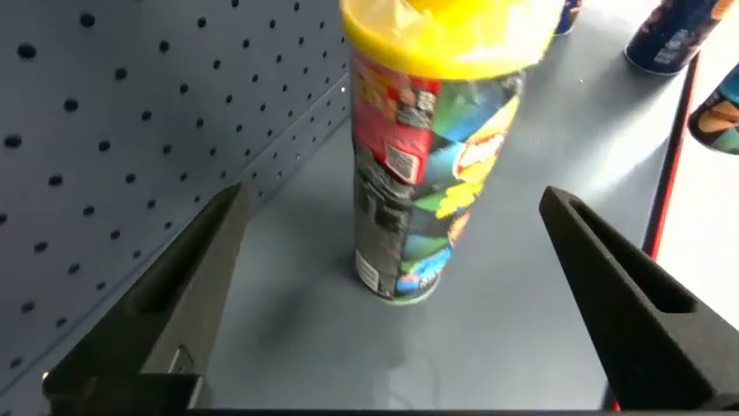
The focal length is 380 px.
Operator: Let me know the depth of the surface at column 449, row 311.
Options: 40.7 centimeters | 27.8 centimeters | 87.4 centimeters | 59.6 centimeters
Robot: 27.8 centimeters
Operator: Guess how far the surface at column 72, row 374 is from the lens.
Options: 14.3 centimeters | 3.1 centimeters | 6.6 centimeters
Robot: 6.6 centimeters
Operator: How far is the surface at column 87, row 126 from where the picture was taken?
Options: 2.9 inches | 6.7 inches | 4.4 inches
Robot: 6.7 inches
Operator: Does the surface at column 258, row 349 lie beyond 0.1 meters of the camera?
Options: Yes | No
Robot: Yes
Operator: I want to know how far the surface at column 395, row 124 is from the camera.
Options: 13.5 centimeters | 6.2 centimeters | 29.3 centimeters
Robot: 13.5 centimeters
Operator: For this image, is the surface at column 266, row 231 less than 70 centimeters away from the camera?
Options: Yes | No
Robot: Yes
